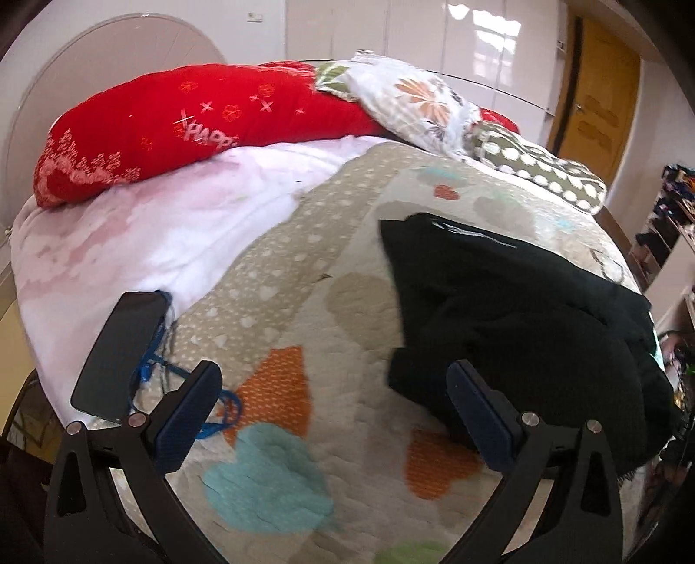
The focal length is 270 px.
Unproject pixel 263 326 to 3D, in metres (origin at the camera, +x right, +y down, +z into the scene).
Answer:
(-0.061, 0.037, 0.225)

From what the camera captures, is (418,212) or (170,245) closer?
(170,245)

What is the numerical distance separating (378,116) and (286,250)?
1.518 ft

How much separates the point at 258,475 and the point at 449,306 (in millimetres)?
209

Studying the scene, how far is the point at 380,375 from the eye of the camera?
0.664 ft

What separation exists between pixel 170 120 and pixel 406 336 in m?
0.581

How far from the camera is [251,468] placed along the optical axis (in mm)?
136

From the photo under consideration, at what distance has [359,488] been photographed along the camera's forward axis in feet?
0.441

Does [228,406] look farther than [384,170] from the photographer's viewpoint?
No

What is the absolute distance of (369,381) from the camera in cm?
19.8

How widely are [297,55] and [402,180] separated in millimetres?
2190

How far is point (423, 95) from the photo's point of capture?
23.15 inches

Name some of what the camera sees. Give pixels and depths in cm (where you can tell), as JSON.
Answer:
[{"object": "patchwork quilt", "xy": [278, 347], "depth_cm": 21.2}, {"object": "red pillow", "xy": [174, 126], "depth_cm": 41.1}, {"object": "floral pillow", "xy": [417, 100], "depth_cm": 56.8}, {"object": "black pants", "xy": [521, 321]}, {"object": "dark phone", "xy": [120, 352], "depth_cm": 17.1}]

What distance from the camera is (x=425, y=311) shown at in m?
0.239

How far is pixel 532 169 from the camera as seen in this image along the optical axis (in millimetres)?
517

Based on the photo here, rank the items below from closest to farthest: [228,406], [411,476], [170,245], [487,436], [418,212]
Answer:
[487,436]
[411,476]
[228,406]
[170,245]
[418,212]

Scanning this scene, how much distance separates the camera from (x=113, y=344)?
0.173 metres

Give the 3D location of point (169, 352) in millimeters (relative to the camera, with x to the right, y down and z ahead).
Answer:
(-139, 58, 190)
